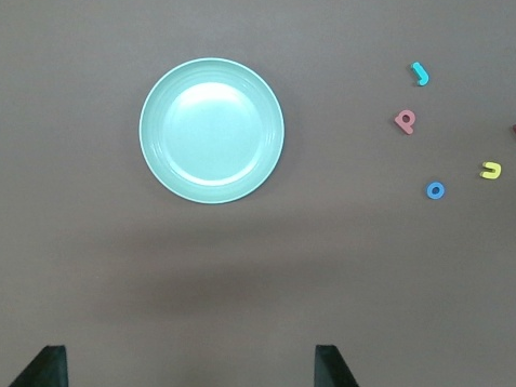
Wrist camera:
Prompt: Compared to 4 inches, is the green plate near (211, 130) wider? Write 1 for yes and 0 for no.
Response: 1

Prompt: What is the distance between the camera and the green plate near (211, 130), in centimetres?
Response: 58.8 centimetres

